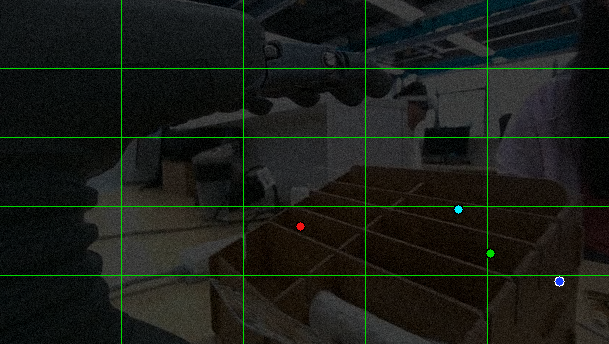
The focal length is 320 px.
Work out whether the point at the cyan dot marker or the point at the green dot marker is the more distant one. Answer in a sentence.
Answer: Between the point at the cyan dot marker and the point at the green dot marker, the object deeper in the scene is the point at the cyan dot marker.
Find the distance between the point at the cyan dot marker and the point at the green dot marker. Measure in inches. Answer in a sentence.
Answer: The distance of the point at the cyan dot marker from the point at the green dot marker is about 1.7 inches.
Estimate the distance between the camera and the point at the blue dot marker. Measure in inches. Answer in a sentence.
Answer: From the viewpoint of this photo, the point at the blue dot marker is 6.3 inches away.
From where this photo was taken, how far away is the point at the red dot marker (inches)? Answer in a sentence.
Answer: The point at the red dot marker appears at a camera distance of 10.5 inches.
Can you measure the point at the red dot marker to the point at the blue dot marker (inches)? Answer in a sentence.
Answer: Taking depth into account, the point at the red dot marker and the point at the blue dot marker are 6.8 inches apart.
